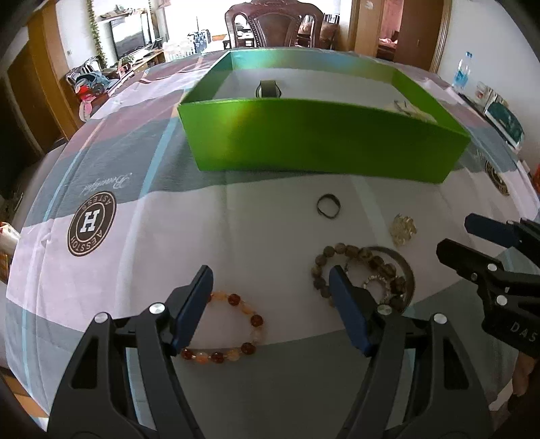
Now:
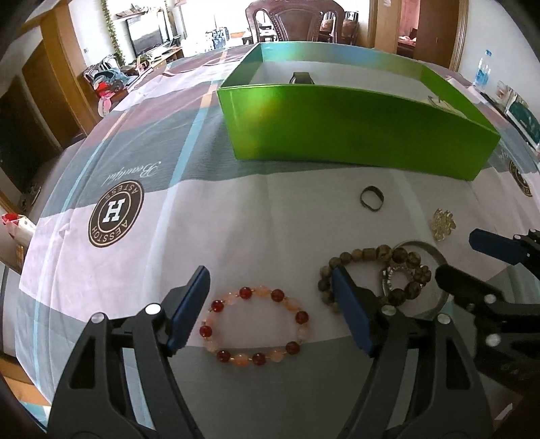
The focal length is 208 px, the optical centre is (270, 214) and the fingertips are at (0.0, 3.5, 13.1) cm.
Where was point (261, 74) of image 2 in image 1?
[229, 83]
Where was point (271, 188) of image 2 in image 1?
[230, 198]
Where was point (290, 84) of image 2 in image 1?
[254, 97]
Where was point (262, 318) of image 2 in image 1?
[219, 321]
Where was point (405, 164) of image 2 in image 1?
[369, 170]
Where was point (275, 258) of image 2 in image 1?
[232, 265]
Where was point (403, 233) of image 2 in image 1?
[362, 239]
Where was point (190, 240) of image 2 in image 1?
[156, 249]
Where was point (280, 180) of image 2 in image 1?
[238, 190]
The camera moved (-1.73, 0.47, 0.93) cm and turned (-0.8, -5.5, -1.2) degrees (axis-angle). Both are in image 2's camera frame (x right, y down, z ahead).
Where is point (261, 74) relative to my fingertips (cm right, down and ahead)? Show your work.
In image 1: (229, 83)
Lens distortion: too large to triangulate
Depth ≈ 25.4 cm
Right of the camera ≈ -1.3 cm
Down from the camera ≈ -20.4 cm
Offset = (right, down, depth) − fingertips = (-1.3, -20.4, 25.4) − (0.0, 3.5, 13.1) = (-1.3, -23.9, 12.3) cm
Would the fingertips close on that exact spot? no
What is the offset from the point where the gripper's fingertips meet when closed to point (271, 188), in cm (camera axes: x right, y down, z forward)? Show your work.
In image 1: (230, 198)
Lens distortion: small
Without the rotation = (230, 198) rotated by (0.8, 5.5, 1.2) degrees = (251, 195)
Disparity in x = 251 − 271 = -20 px
Pixels from centre = 251 − 270 = -19 px
Depth = (focal length × move right − pixels from centre × move ahead) ÷ disparity = (208 × (-1.73) − (-19) × 0.93) ÷ (-20) = (-359.84 − (-17.67)) ÷ (-20) = -342.17 ÷ (-20) = 17.1 cm
Right of the camera = (x − centre x) × depth ÷ focal length = (271 − 270) × 17.1 ÷ 208 = 0.1 cm
Down from the camera = (y − centre y) × depth ÷ focal length = (188 − 214) × 17.1 ÷ 208 = -2.1 cm
Offset = (right, down, depth) − fingertips = (0.1, -2.1, 17.1) − (0.0, 3.5, 13.1) = (0.1, -5.6, 4.0) cm
Would the fingertips close on that exact spot? no
